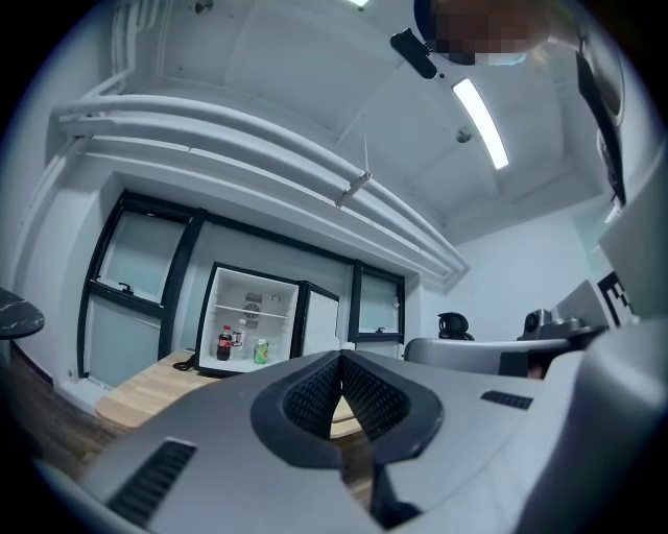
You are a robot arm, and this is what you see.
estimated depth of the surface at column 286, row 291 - 0.82 m
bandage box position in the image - no bandage box in this image
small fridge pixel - column 257, row 334
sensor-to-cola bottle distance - 0.56 m
